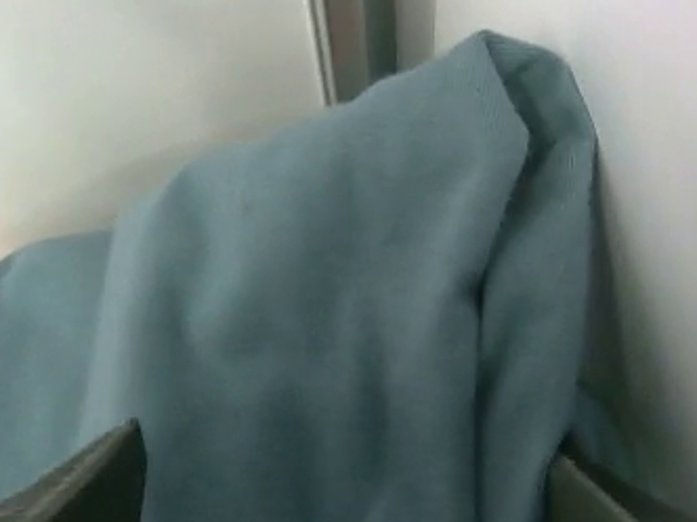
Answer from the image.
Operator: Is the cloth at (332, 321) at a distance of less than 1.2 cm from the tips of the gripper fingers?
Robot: No.
